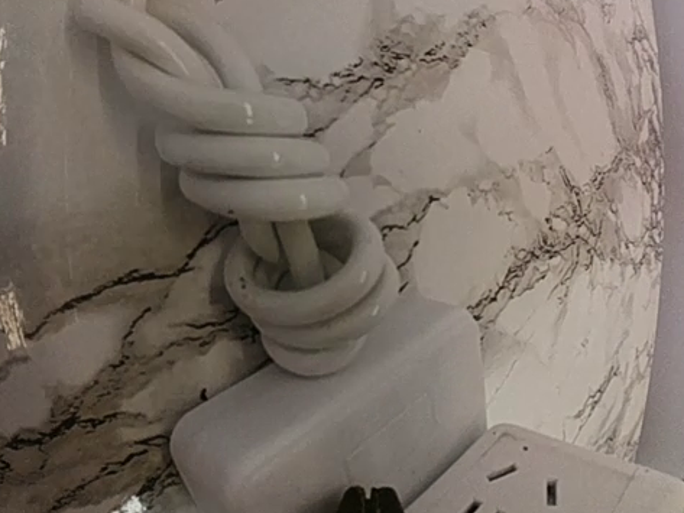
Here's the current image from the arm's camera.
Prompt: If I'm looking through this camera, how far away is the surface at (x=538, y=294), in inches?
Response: 8.4 in

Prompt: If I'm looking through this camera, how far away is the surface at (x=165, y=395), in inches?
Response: 3.8 in

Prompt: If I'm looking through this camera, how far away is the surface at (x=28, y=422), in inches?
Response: 3.0 in

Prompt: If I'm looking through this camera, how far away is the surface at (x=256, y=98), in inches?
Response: 3.1 in

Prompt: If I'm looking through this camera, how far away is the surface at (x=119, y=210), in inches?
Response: 3.5 in

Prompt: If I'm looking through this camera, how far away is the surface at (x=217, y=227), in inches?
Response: 4.1 in

